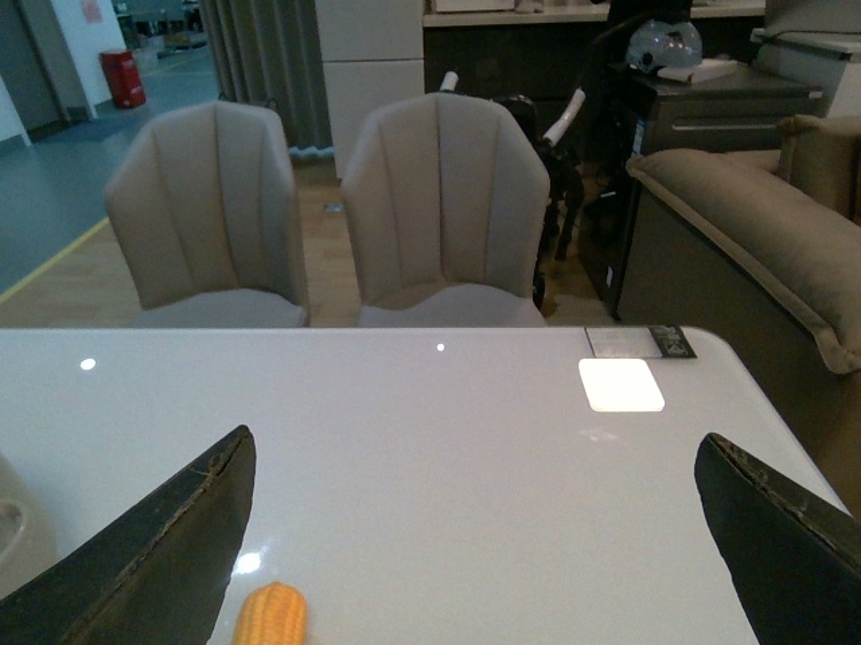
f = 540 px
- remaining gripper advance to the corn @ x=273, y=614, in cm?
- 14.0 centimeters
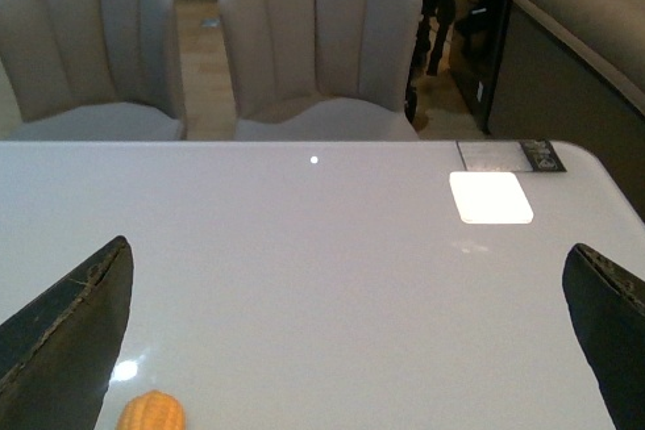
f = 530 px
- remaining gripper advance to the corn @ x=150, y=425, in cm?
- 13.7 centimeters
